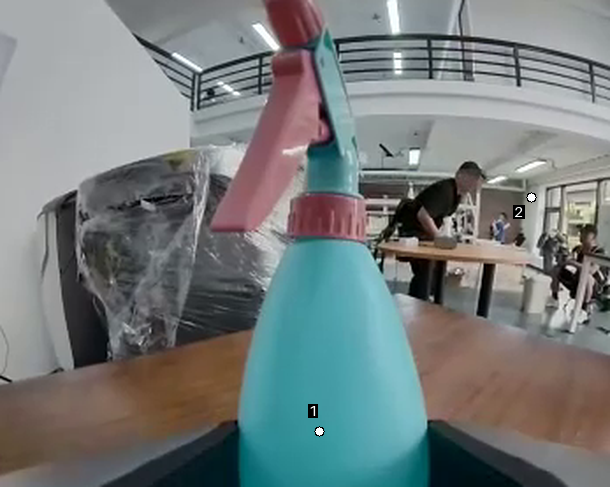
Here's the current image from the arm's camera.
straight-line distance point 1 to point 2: 5.59 m
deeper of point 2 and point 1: point 2
